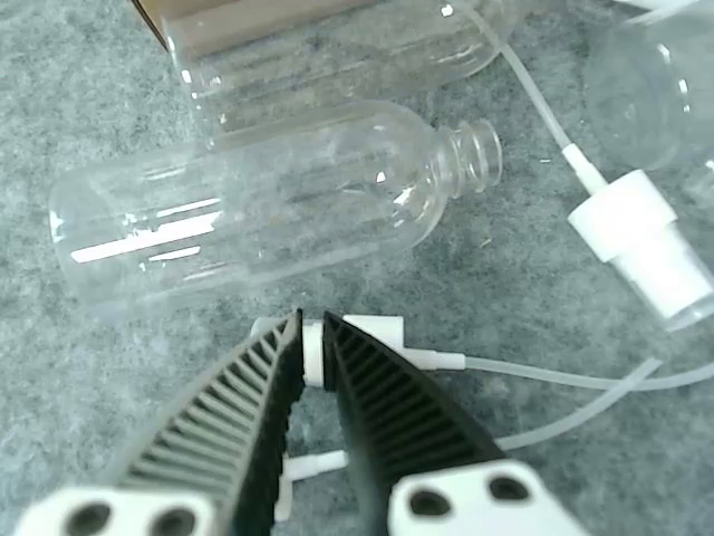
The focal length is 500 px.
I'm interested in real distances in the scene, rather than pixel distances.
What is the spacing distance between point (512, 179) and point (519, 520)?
0.099 meters

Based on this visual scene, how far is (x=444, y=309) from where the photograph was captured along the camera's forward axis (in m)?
0.140

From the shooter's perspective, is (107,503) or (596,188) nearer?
(107,503)

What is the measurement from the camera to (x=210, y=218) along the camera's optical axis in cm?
15.0

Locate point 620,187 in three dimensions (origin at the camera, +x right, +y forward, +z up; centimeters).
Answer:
(7.4, 14.0, 2.4)

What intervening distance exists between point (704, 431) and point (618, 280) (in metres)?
0.045

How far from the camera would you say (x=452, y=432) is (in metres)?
0.089

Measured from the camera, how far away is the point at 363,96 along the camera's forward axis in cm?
15.2

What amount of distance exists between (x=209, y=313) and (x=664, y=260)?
0.418ft

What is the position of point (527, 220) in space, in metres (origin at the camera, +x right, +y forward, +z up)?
(0.048, 0.142, 0.015)

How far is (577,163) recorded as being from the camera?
0.143 m

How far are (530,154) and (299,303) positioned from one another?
79mm

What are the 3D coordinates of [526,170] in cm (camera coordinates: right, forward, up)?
(4.9, 14.4, 2.9)

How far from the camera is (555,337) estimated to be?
13.7 centimetres

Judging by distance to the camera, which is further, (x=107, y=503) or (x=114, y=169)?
(x=114, y=169)

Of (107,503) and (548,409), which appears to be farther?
(548,409)

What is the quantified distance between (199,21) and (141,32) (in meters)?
0.019

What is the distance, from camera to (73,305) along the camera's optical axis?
15.0 cm

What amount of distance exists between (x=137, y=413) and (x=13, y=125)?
3.97 inches

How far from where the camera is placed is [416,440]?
88mm

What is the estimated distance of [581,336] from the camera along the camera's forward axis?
0.447 ft
